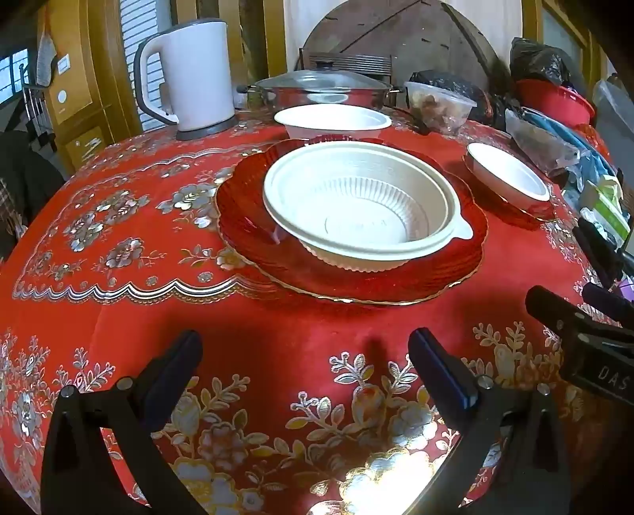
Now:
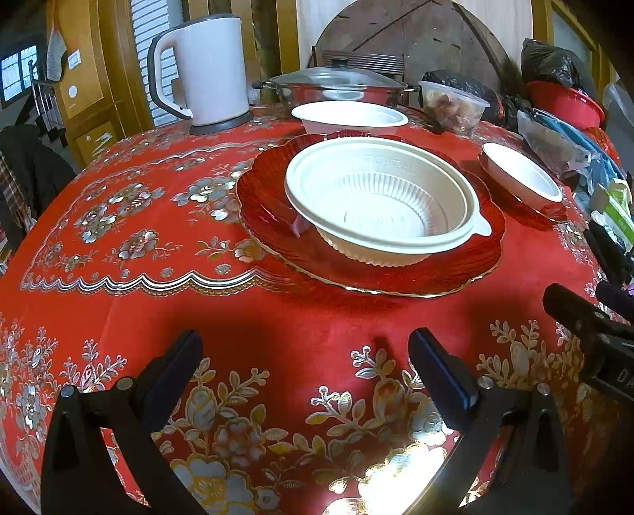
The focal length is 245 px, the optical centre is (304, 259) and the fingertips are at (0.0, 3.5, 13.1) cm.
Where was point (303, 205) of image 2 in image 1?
[280, 214]
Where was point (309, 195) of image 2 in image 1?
[288, 204]
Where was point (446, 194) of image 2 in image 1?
[428, 197]
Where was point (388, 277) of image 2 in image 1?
[367, 282]
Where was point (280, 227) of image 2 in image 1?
[260, 235]
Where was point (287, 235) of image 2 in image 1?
[267, 243]
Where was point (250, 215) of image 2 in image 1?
[229, 224]
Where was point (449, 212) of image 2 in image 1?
[430, 215]
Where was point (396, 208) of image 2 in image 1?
[378, 212]
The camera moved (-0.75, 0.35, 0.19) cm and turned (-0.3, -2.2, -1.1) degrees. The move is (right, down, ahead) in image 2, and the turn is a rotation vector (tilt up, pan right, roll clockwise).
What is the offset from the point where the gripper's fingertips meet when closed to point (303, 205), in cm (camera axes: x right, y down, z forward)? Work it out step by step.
Match in image 1: (280, 214)
Lens distortion: small
Without the rotation = (280, 214) rotated by (0.3, 2.2, 1.1) degrees = (290, 212)
Shift in x = 290 - 303 = -13 px
Pixels from centre = 290 - 304 = -14 px
Depth = (focal length × move right - pixels from centre × move ahead) / shift = (245 × (-0.75) - (-14) × 0.19) / (-13) = (-183.75 - (-2.66)) / (-13) = -181.09 / (-13) = 13.9 cm
Right of the camera = (x - centre x) × depth / focal length = (303 - 304) × 13.9 / 245 = -0.1 cm
Down from the camera = (y - centre y) × depth / focal length = (205 - 259) × 13.9 / 245 = -3.1 cm
Offset = (right, down, depth) - fingertips = (-0.1, -3.1, 13.9) - (0.0, 3.5, 13.1) = (-0.1, -6.6, 0.8) cm
Between the fingers? no
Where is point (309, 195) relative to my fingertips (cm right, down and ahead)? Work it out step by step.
Match in image 1: (288, 204)
Lens distortion: small
Without the rotation = (288, 204) rotated by (0.3, 2.2, 1.1) degrees = (298, 203)
Shift in x = 298 - 309 = -11 px
Pixels from centre = 298 - 304 = -6 px
Depth = (focal length × move right - pixels from centre × move ahead) / shift = (245 × (-0.75) - (-6) × 0.19) / (-11) = (-183.75 - (-1.14)) / (-11) = -182.61 / (-11) = 16.6 cm
Right of the camera = (x - centre x) × depth / focal length = (309 - 304) × 16.6 / 245 = 0.3 cm
Down from the camera = (y - centre y) × depth / focal length = (195 - 259) × 16.6 / 245 = -4.3 cm
Offset = (right, down, depth) - fingertips = (0.3, -4.3, 16.6) - (0.0, 3.5, 13.1) = (0.3, -7.8, 3.5) cm
Between the fingers? no
